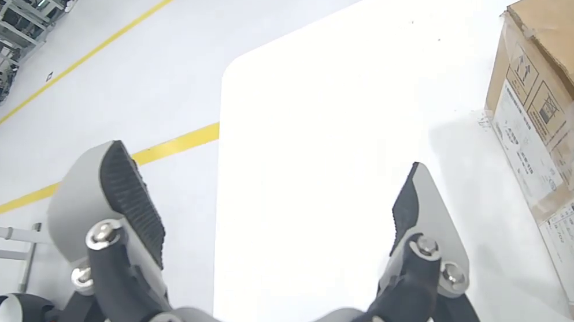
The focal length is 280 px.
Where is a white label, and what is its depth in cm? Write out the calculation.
Location: (532, 164)
Edge pixels: (500, 94), (547, 195)
Size in the image = sqrt((547 - 500)**2 + (195 - 94)**2) = 111 px
Actual size ~ 10.1 cm
Depth = focal length * actual size / size in the image = 280 * 10.1 / 111 = 25.5 cm
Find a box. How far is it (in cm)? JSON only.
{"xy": [569, 92], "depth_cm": 16.0}
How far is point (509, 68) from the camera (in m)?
0.23
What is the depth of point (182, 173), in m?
1.44
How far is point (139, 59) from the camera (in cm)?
217.8
